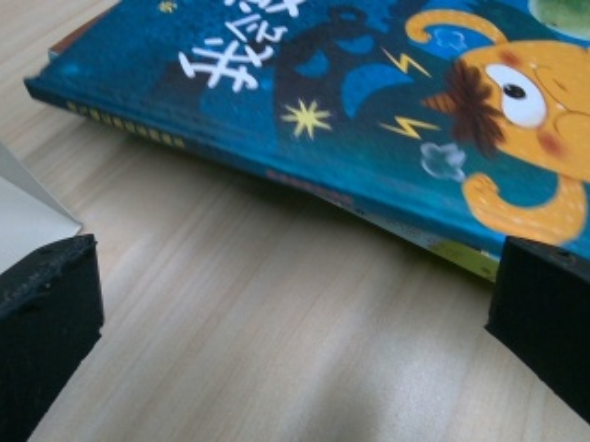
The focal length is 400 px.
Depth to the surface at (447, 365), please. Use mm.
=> about 145 millimetres
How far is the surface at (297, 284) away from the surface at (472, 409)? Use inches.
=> about 2.8 inches
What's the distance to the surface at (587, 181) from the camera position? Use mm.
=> about 145 millimetres
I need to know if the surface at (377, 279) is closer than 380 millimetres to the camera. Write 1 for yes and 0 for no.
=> 1
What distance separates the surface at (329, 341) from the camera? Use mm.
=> about 144 millimetres
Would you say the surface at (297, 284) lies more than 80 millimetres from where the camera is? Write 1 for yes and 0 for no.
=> 1
